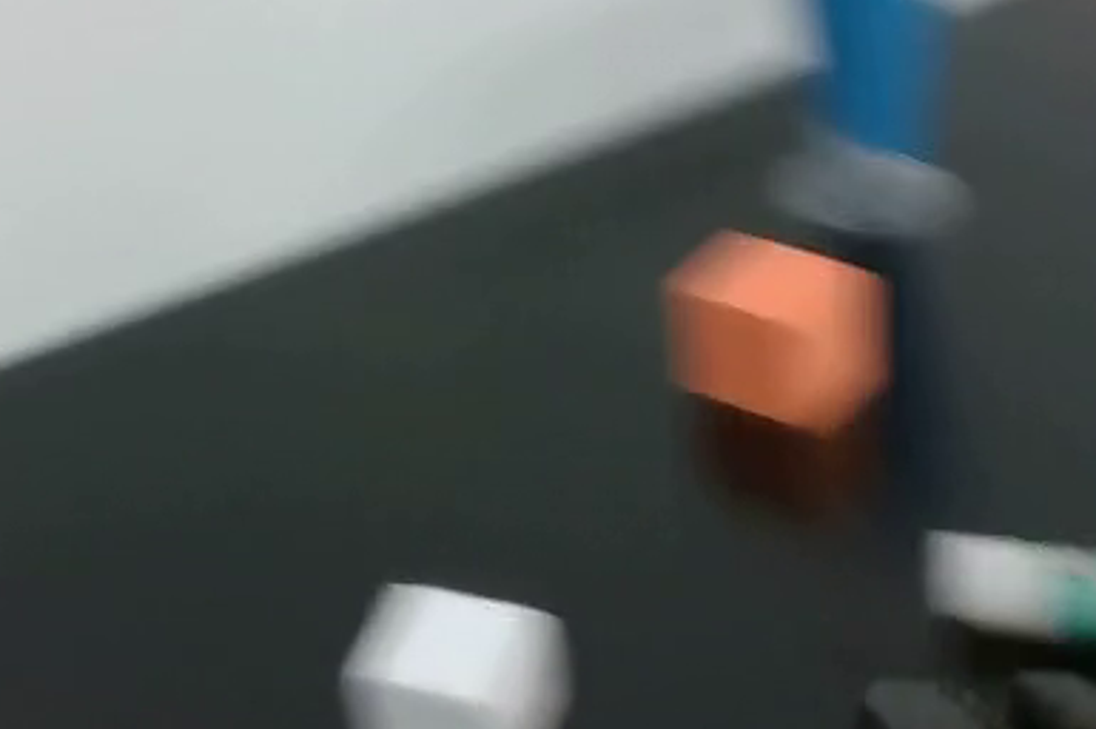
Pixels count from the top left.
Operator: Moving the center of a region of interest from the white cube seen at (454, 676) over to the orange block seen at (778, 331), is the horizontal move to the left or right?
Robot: right
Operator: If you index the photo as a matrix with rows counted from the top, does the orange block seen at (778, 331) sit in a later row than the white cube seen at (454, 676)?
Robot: no
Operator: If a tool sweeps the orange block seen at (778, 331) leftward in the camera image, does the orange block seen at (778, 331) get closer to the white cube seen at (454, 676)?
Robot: yes
